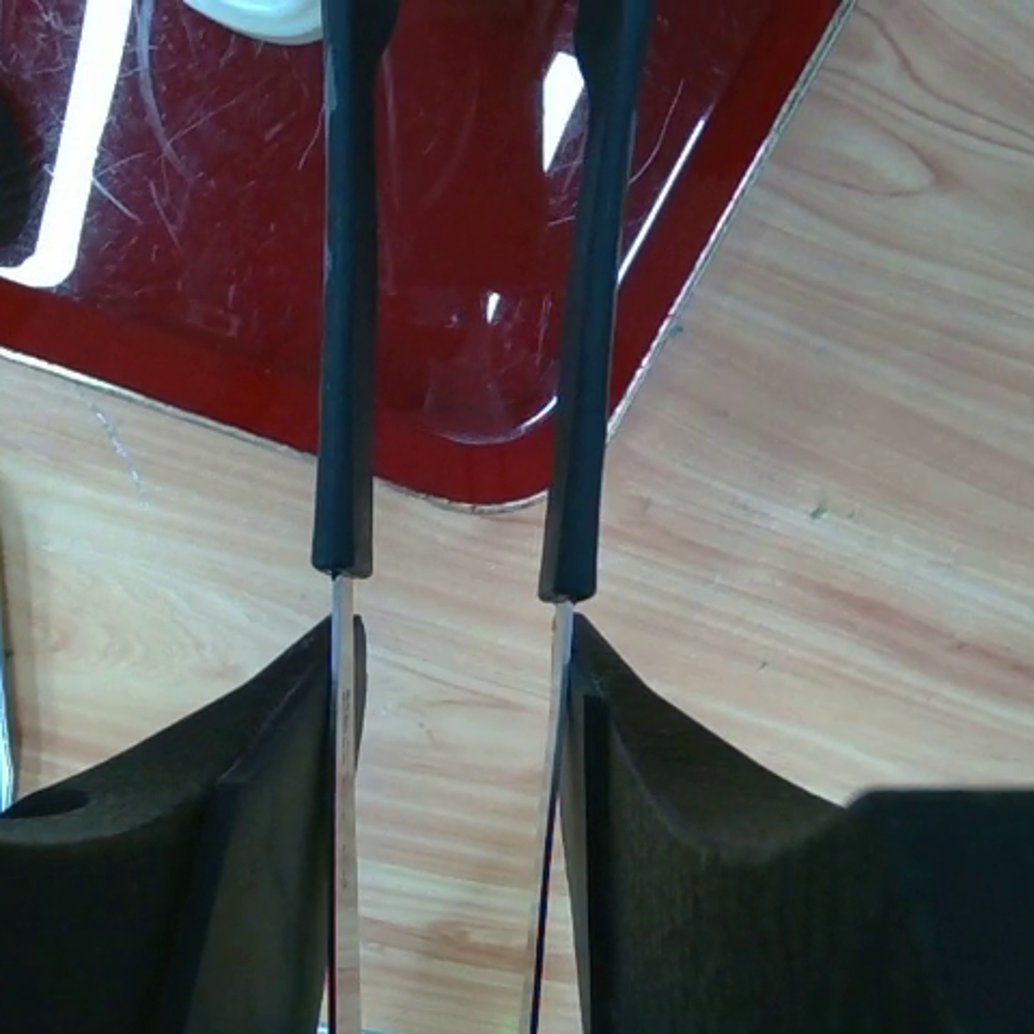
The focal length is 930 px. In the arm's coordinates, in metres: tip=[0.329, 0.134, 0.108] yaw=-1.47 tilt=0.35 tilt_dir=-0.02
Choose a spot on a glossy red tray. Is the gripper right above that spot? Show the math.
Glossy red tray: at (149, 291)
Where the gripper would land: (454, 414)
Offset right in the picture ≈ -0.067 m
Offset up in the picture ≈ 0.031 m
Picture right, in the arm's axes = (cos(yaw), sin(yaw)) = (cos(-1.47), sin(-1.47)) = (0.101, -0.995)
Picture up, in the arm's axes = (-sin(yaw), cos(yaw)) = (0.995, 0.101)
Move = offset right * picture right + offset up * picture up = -0.067 * (0.101, -0.995) + 0.031 * (0.995, 0.101) = (0.024, 0.070) m
Target = tip + move = (0.329, 0.134) + (0.024, 0.070) = (0.353, 0.204) m
Distance to move = sqrt(0.024^2 + 0.070^2) = 0.074 m
Lined up (within 0.02 m)? 0.074 >= 0.02, so no
